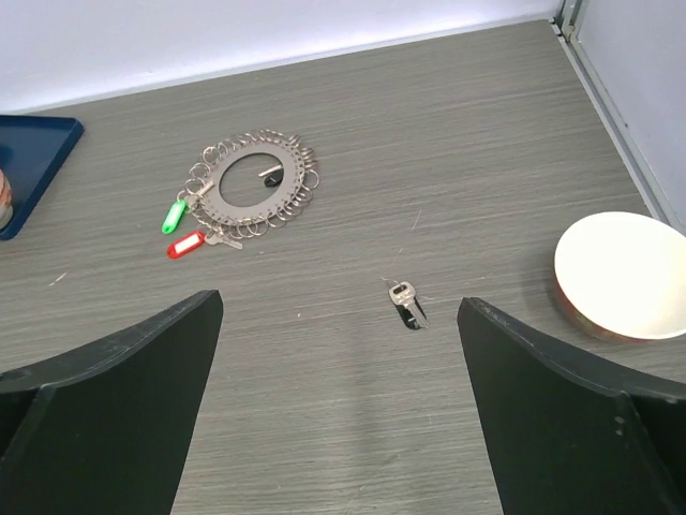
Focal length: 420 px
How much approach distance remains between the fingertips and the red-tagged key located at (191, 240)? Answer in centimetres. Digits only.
25
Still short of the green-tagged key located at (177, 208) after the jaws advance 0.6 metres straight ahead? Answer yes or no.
No.
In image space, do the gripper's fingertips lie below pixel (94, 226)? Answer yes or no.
Yes.
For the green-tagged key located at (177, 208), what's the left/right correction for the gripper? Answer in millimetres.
left by 204
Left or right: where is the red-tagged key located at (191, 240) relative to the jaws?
left
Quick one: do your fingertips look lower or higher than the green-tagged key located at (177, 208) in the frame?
Lower.
